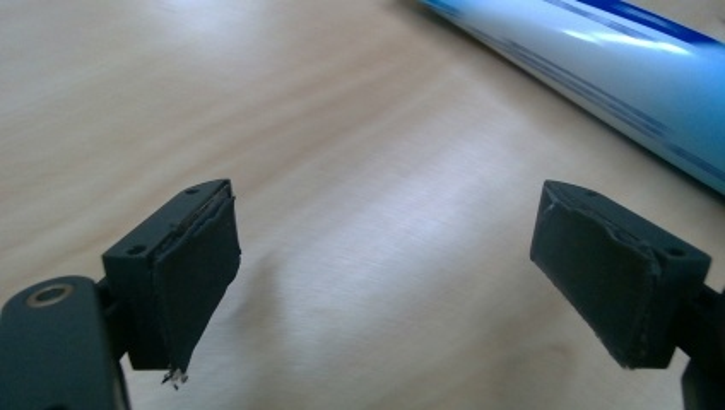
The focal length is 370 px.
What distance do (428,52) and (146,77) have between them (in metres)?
0.122

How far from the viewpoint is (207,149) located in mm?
141

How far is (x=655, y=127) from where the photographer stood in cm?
12.5

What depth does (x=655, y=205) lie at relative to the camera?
13.1 cm

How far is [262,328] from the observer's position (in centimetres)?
11.3

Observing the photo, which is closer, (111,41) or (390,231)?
(390,231)

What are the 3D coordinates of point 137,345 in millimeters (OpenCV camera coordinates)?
(-41, 25, 66)

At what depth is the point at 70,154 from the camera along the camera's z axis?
0.140 m

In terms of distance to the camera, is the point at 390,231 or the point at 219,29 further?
the point at 219,29

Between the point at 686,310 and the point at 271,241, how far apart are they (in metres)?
0.106

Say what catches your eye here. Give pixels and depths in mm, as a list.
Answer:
- tube (599,72): 130 mm

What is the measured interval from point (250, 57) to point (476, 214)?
11.7 cm

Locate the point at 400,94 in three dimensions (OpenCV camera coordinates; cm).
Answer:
(1.6, -4.6, 15.3)

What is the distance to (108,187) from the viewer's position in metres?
0.134

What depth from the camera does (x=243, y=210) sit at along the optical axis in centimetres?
13.0

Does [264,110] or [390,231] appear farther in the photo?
[264,110]

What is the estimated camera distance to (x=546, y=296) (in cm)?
11.7

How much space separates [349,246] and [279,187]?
0.034m
